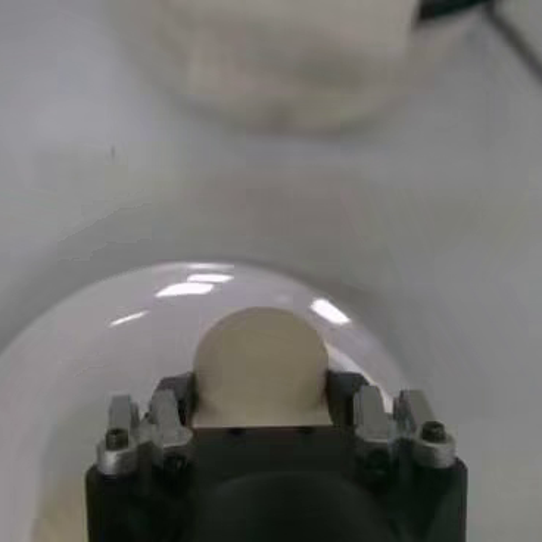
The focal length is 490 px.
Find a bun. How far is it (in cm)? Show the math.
Position in the image: (259, 368)
Edge pixels: (194, 367), (328, 365)
Size in pixels = sqrt((328 - 194)^2 + (367 - 365)^2) = 134 px
Actual size ≈ 6.3 cm
Distance = focal length * actual size / size in pixels = 490 * 6.3 / 134 = 23.0 cm
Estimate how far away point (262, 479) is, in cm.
13.8
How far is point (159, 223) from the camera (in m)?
0.346
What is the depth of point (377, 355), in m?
0.335
